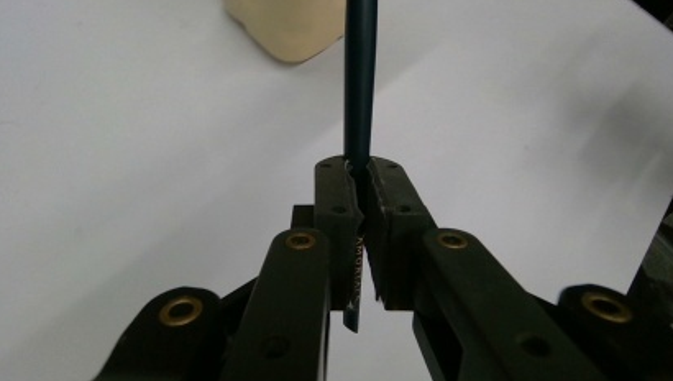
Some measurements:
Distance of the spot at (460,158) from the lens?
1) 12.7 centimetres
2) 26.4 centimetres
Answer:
2
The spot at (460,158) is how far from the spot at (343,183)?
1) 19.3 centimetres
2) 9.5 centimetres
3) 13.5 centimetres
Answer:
1
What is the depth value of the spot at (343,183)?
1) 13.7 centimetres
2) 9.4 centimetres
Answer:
2
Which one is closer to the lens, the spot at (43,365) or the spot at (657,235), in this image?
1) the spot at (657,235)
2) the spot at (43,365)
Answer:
2
